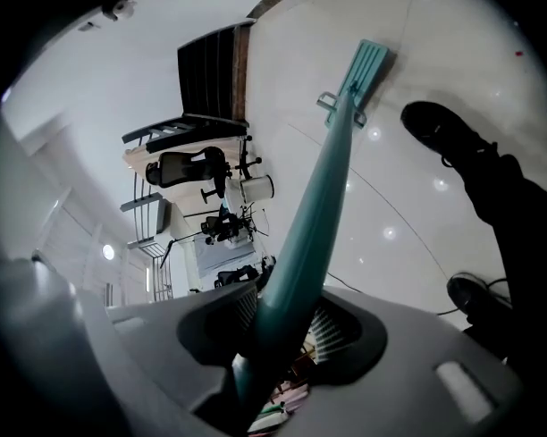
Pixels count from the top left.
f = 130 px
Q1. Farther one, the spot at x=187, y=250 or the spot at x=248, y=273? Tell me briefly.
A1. That would be the spot at x=187, y=250.

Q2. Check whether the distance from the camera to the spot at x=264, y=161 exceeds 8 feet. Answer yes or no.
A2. No.

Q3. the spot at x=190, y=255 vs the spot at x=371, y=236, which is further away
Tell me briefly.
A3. The spot at x=190, y=255 is more distant.

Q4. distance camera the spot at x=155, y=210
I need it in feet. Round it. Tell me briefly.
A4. The camera is 9 feet from the spot at x=155, y=210.

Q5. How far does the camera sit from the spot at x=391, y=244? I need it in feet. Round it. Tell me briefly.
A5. It's about 1 foot away.

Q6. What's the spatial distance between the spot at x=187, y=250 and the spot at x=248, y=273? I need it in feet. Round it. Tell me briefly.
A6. Somewhere around 9 feet.

